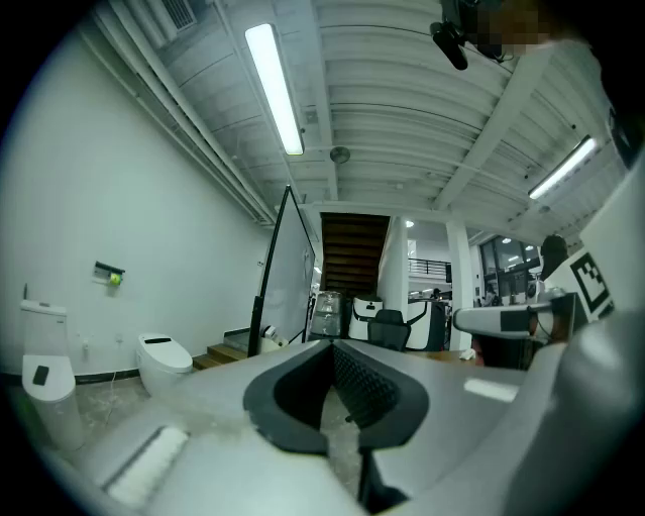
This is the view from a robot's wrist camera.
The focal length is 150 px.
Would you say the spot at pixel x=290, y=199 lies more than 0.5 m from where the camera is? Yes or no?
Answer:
yes
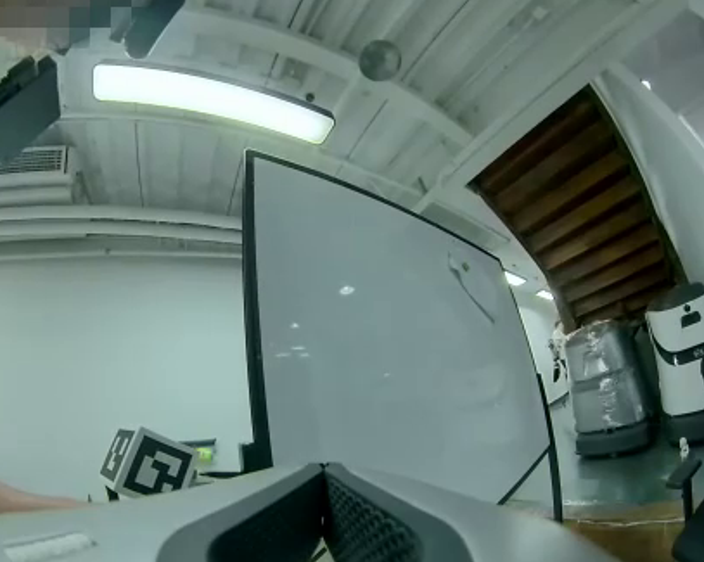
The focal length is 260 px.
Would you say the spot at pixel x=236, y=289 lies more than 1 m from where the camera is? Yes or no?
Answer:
yes
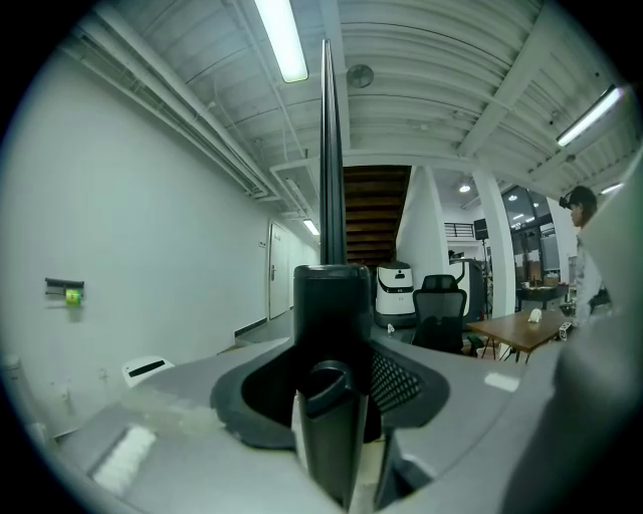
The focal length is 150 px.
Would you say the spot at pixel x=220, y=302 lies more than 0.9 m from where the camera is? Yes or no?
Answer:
yes
